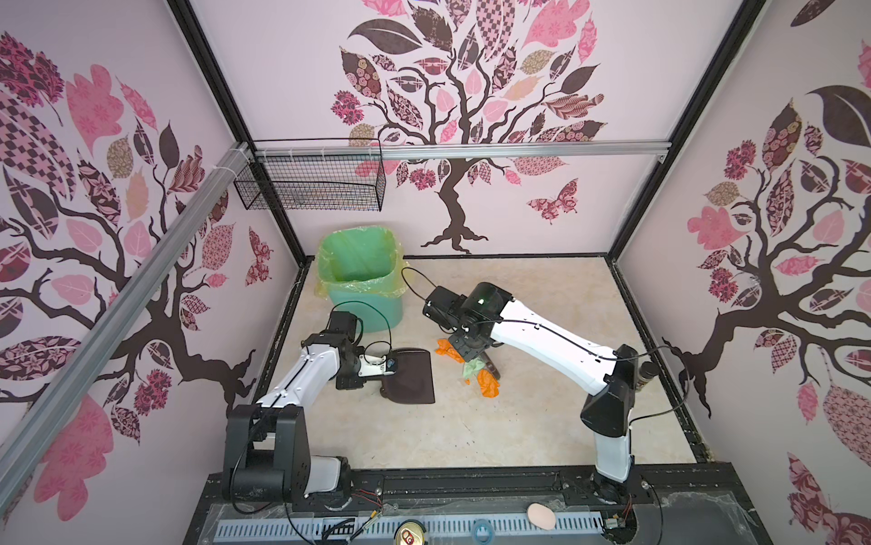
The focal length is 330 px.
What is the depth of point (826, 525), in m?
0.60
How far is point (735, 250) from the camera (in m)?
0.77
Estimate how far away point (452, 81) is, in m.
0.82
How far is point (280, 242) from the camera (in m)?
1.14
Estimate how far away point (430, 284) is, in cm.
115.2
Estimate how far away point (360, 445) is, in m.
0.83
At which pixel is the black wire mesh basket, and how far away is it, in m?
(324, 175), 0.964 m
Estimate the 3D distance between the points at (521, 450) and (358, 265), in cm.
69.4
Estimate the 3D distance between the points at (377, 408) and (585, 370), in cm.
60.3
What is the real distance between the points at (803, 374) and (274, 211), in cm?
137.0
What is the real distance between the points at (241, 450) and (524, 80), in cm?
94.4
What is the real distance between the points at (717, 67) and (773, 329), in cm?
61.4
